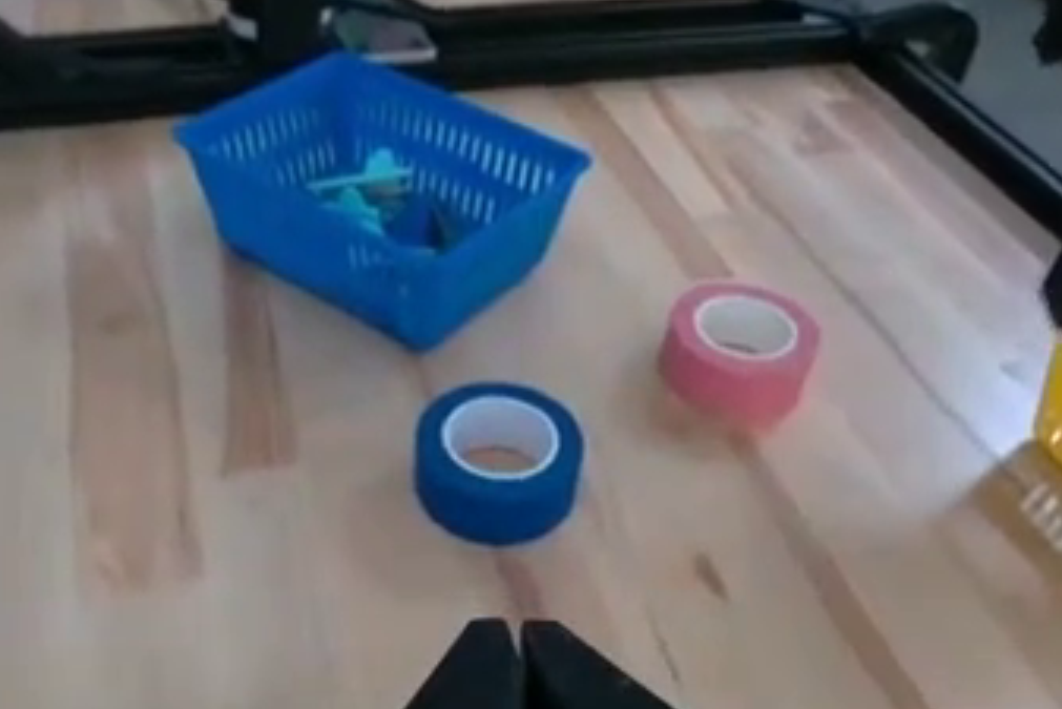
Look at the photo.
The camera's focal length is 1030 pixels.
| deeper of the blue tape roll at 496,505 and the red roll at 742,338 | red roll |
